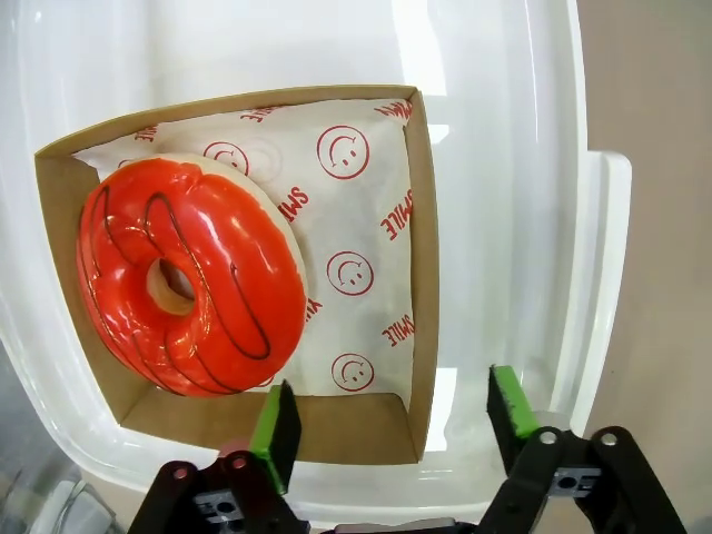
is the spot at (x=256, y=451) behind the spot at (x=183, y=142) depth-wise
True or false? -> false
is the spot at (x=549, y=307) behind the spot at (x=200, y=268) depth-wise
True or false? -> true
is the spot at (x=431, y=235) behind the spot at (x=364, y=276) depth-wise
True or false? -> false
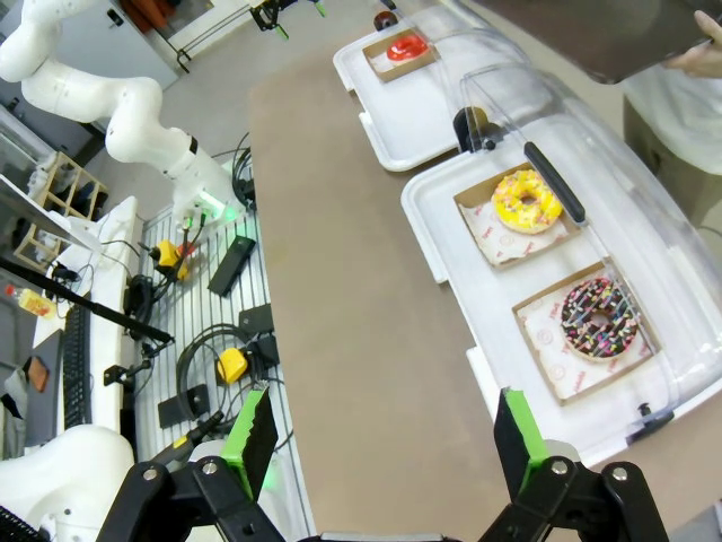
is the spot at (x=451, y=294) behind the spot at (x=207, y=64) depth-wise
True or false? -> false
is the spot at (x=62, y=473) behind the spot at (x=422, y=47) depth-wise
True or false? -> false
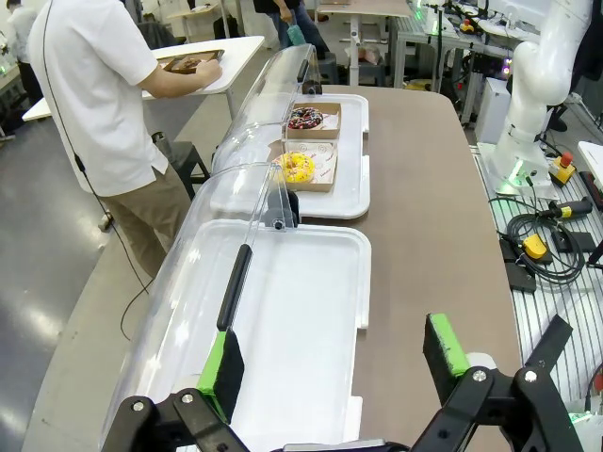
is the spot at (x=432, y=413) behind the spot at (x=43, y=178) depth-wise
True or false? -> false
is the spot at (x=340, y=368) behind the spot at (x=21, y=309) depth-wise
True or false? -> false
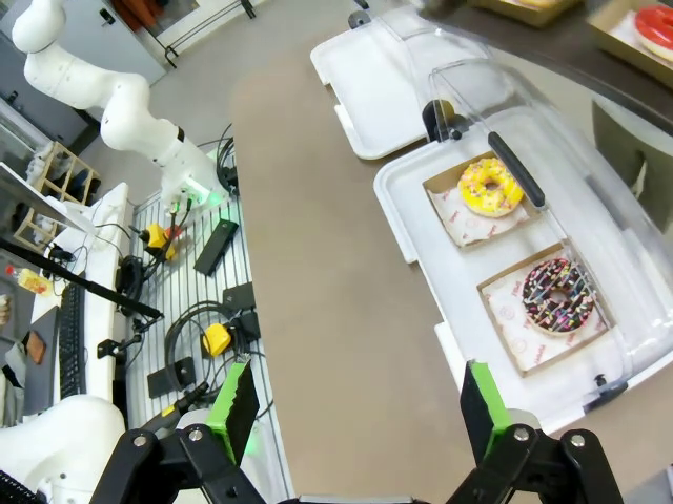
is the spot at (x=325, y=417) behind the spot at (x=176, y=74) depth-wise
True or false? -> false
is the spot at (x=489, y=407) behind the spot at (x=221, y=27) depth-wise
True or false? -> false
